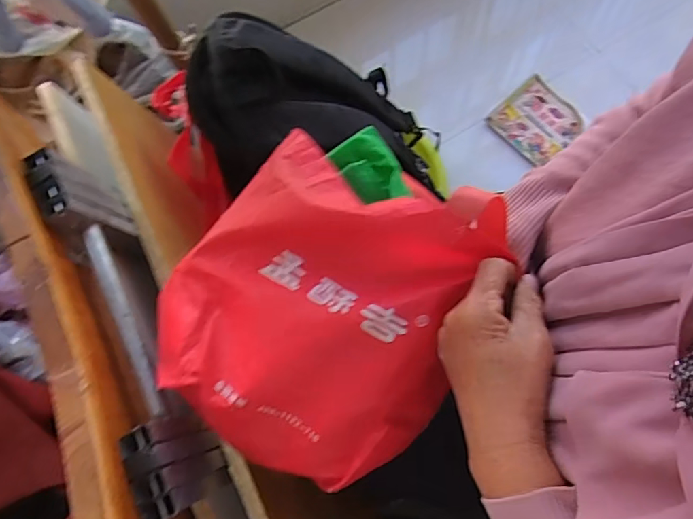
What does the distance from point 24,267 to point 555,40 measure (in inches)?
71.91

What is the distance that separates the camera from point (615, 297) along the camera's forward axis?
0.883 feet

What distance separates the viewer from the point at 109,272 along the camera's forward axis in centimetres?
46.1

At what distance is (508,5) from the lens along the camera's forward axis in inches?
58.79

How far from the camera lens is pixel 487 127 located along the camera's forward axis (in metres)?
1.058

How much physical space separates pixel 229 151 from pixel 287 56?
0.143m

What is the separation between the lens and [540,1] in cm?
153.7

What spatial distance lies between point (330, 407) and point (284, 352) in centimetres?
5.4

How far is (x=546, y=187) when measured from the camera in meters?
0.379

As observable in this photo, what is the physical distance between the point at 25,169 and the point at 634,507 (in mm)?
520

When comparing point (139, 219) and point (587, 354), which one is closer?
point (587, 354)

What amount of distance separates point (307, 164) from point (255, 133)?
16.4 cm

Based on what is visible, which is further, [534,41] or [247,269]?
[534,41]

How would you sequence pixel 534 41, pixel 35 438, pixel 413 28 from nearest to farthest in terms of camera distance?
1. pixel 35 438
2. pixel 413 28
3. pixel 534 41

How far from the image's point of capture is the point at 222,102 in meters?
0.537

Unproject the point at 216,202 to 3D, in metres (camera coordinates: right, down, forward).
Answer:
(-0.164, -0.073, 0.638)

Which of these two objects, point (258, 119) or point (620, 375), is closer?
point (620, 375)

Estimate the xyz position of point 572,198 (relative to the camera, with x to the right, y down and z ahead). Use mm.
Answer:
(161, -43, 349)

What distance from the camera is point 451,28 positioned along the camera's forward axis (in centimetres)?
146.7

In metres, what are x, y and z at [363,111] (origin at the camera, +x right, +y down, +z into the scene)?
(0.023, -0.198, 0.669)

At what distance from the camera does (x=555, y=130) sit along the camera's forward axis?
40.38 inches

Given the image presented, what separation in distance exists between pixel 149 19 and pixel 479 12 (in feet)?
3.691

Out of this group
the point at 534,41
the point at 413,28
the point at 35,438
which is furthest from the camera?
the point at 534,41
